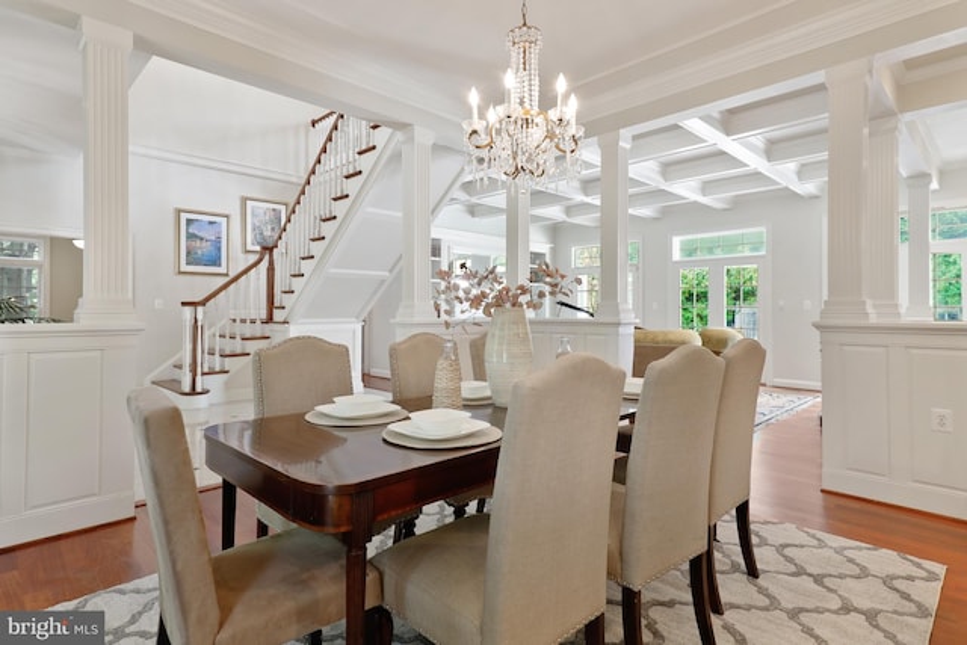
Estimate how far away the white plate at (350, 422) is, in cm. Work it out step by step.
Edge pixels: (304, 416), (407, 417)
Real size ≈ 35.1 cm
Apparent size = √((407 − 304)² + (417 − 416)²) = 103 px
Focal length ≈ 530 px
Distance = focal length × real size ÷ apparent size = 530 × 35.1 ÷ 103 = 180.6 cm
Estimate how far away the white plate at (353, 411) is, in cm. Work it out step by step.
Edge pixels: (316, 411), (402, 409)
Real size ≈ 29.9 cm
Apparent size = √((402 − 316)² + (411 − 409)²) = 86 px
Distance = focal length × real size ÷ apparent size = 530 × 29.9 ÷ 86 = 184.3 cm
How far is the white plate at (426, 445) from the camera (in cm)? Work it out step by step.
Edge pixels: (382, 439), (501, 437)
Real size ≈ 34.4 cm
Apparent size = √((501 − 382)² + (439 − 437)²) = 119 px
Distance = focal length × real size ÷ apparent size = 530 × 34.4 ÷ 119 = 153.2 cm
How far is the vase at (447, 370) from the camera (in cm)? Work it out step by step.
Edge pixels: (447, 340), (447, 408)
Real size ≈ 25.6 cm
Apparent size = 408 − 340 = 68 px
Distance = focal length × real size ÷ apparent size = 530 × 25.6 ÷ 68 = 199.5 cm
